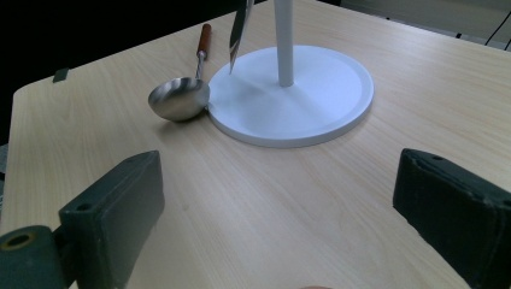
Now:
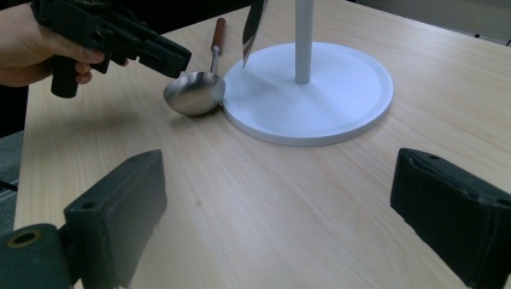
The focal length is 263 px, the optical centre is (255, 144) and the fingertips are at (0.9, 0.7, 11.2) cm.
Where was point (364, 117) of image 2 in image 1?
[345, 117]
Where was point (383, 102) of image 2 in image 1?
[364, 102]
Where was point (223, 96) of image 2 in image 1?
[208, 101]
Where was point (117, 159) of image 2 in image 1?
[103, 166]
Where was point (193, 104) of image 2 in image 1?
[178, 109]
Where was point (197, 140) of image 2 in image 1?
[183, 145]
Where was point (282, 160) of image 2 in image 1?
[267, 162]
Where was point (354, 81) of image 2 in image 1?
[336, 82]
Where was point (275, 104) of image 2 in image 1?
[259, 107]
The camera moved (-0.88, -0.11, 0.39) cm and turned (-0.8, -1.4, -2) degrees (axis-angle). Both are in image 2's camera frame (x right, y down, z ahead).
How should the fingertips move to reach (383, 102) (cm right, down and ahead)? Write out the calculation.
In image 1: (364, 102)
Lens distortion: small
With the camera's turn undone = (364, 102) rotated by (0.8, 1.4, 2) degrees = (373, 102)
Shift in x = 373 - 383 = -10 px
Pixels from centre = 373 - 255 = 118 px
Depth = (focal length * move right - pixels from centre * move ahead) / shift = (263 * (-0.88) - 118 * 0.39) / (-10) = (-231.44 - 46.02) / (-10) = -277.46 / (-10) = 27.7 cm
Right of the camera ≈ 13.7 cm
Down from the camera ≈ -4.4 cm
Offset = (right, down, depth) - fingertips = (13.7, -4.4, 27.7) - (0.9, 0.7, 11.2) = (12.8, -5.1, 16.5) cm
Between the fingers? no
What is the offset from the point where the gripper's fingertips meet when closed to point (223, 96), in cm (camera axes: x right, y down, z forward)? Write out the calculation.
In image 1: (208, 101)
Lens distortion: small
With the camera's turn undone = (208, 101) rotated by (0.8, 1.4, 2) degrees = (216, 96)
Shift in x = 216 - 223 = -7 px, too small to triangulate
Depth ≈ 30.8 cm
Right of the camera = (x - centre x) * depth / focal length = (223 - 255) * 30.8 / 263 = -3.7 cm
Down from the camera = (y - centre y) * depth / focal length = (96 - 144) * 30.8 / 263 = -5.6 cm
Offset = (right, down, depth) - fingertips = (-3.7, -5.6, 30.8) - (0.9, 0.7, 11.2) = (-4.6, -6.3, 19.6) cm
Between the fingers? no
